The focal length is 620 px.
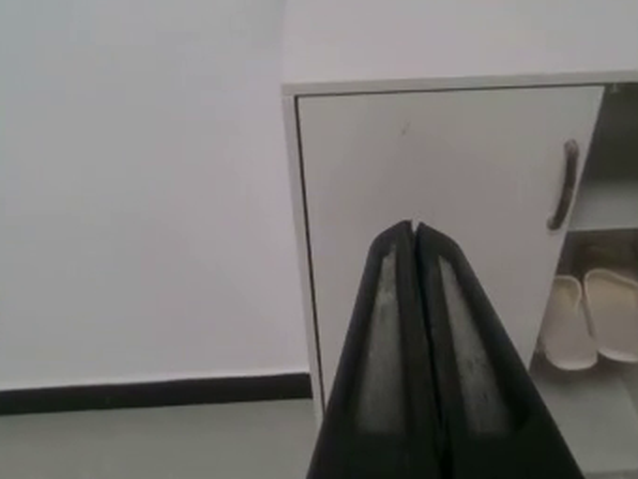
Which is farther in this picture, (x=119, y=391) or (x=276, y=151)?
(x=119, y=391)

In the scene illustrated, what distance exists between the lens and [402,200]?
0.468 m

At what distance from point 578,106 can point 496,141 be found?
0.061 metres

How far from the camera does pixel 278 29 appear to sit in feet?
2.116

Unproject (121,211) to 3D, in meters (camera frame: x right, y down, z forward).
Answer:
(-0.242, -0.034, 0.792)

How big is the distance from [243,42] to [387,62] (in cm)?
27.7

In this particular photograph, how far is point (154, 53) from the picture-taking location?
0.667 meters

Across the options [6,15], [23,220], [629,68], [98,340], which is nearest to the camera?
[629,68]

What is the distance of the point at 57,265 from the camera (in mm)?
847

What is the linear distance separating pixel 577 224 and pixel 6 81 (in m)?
0.600

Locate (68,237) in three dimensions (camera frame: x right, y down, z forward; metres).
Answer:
(-0.316, -0.001, 0.816)

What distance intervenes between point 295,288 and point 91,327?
0.307 m

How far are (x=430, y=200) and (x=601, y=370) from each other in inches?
23.09

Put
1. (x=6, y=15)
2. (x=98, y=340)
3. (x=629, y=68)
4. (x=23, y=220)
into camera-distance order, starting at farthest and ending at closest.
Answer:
(x=98, y=340), (x=23, y=220), (x=6, y=15), (x=629, y=68)

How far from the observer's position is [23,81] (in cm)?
68.3

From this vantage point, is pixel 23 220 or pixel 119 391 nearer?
pixel 23 220

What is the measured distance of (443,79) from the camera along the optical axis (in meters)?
0.409

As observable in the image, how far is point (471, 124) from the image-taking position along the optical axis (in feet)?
1.415

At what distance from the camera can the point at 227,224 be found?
2.645ft

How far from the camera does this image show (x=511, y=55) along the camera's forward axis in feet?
1.414

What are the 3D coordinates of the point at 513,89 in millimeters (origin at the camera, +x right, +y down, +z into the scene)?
(132, -101, 417)

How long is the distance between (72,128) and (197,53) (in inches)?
6.76

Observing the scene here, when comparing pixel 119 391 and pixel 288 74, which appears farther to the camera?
pixel 119 391
